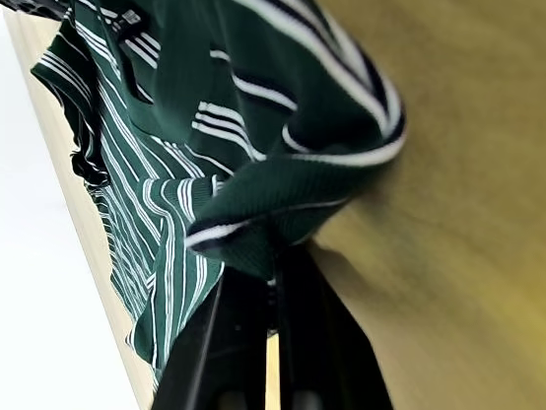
Depth estimate for the point at (x=379, y=258), please. Answer in inches. Roughly is fine. 3 in
Which lies at the greater depth: the point at (x=265, y=226) or the point at (x=155, y=33)? the point at (x=155, y=33)
What distance separates the point at (x=356, y=297) from the point at (x=155, y=33) (inches)? Roughly is fine. 5 in
Tell me the distance from the viewpoint to the point at (x=356, y=297). Answer in inches. Roughly is fine. 4 in
Need depth of the point at (x=182, y=162) from the camera. Answer in inches. Roughly is fine. 6 in
At what distance from the camera does the point at (x=208, y=181) appear (inches)? Roughly is fine. 5 in
Tell me how far into the scene the point at (x=449, y=375) sits, measured from the camera. Answer in inches. Roughly is fine. 3 in
